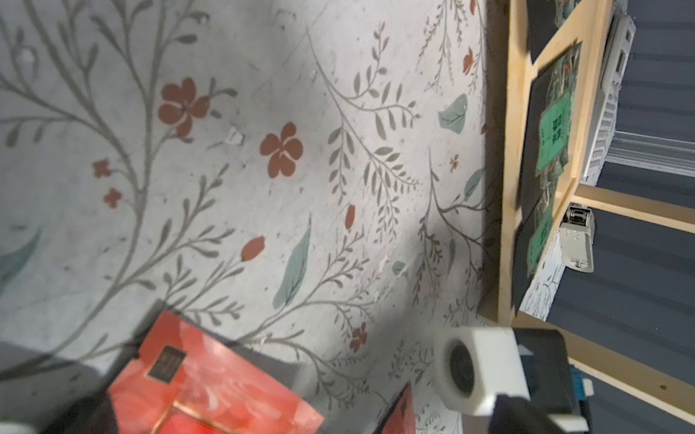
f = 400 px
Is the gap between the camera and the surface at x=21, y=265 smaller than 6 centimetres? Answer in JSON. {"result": false}
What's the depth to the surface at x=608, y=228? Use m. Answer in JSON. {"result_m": 0.742}
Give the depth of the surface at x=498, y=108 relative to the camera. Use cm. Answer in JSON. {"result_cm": 25.8}
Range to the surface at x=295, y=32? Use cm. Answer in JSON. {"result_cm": 11.2}
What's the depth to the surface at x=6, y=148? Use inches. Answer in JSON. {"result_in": 2.5}
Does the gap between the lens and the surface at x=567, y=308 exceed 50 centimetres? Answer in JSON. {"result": true}
